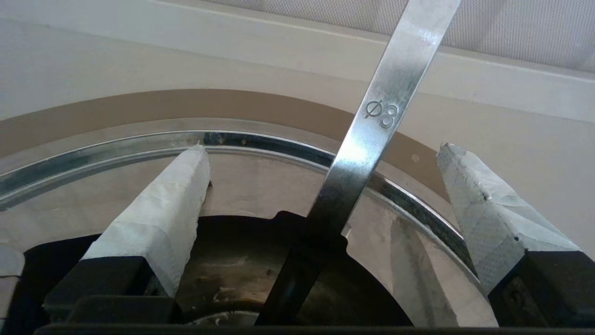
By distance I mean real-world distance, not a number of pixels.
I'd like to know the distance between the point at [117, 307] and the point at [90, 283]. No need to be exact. 1 cm.
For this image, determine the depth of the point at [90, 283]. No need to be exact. 6 cm.
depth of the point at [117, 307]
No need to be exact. 5 cm.
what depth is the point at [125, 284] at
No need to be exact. 6 cm.
